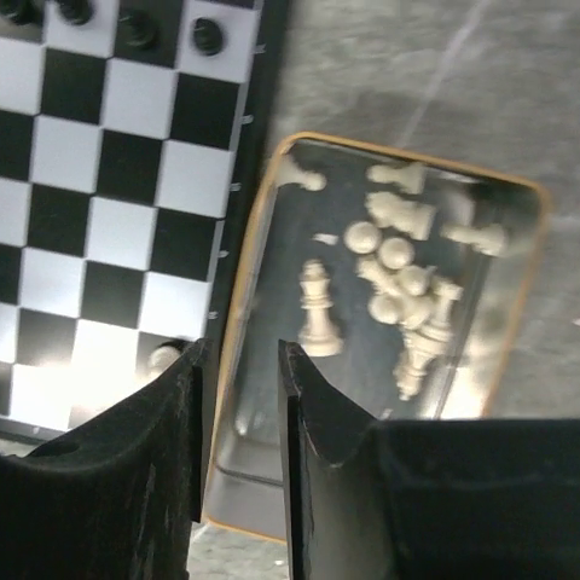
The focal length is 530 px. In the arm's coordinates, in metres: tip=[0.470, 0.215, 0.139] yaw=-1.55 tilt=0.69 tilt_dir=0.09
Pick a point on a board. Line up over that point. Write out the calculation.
Board: pixel (3, 157)
Spot straight below the gripper: (270, 278)
Error right in the picture: about -0.130 m
Error up in the picture: about 0.061 m
Picture right, in the arm's axes = (cos(yaw), sin(yaw)) = (cos(-1.55), sin(-1.55)) = (0.021, -1.000)
Picture up, in the arm's axes = (-sin(yaw), cos(yaw)) = (1.000, 0.021)
Move = error right * picture right + error up * picture up = -0.130 * (0.021, -1.000) + 0.061 * (1.000, 0.021) = (0.058, 0.131) m
Target = tip + move = (0.470, 0.215) + (0.058, 0.131) = (0.528, 0.346) m
Length of the move = sqrt(0.058^2 + 0.131^2) = 0.143 m
Lined up to begin with (within 0.02 m)? 0.143 >= 0.02, so no
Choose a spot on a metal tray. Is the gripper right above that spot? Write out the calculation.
Metal tray: pixel (476, 196)
Spot straight below the gripper: (270, 278)
Error right in the picture: about 0.103 m
Error up in the picture: about 0.043 m
Picture right, in the arm's axes = (cos(yaw), sin(yaw)) = (cos(-1.55), sin(-1.55)) = (0.021, -1.000)
Picture up, in the arm's axes = (-sin(yaw), cos(yaw)) = (1.000, 0.021)
Move = error right * picture right + error up * picture up = 0.103 * (0.021, -1.000) + 0.043 * (1.000, 0.021) = (0.045, -0.102) m
Target = tip + move = (0.470, 0.215) + (0.045, -0.102) = (0.515, 0.113) m
Length of the move = sqrt(0.045^2 + (-0.102)^2) = 0.111 m
Lined up (within 0.02 m)? 0.111 >= 0.02, so no
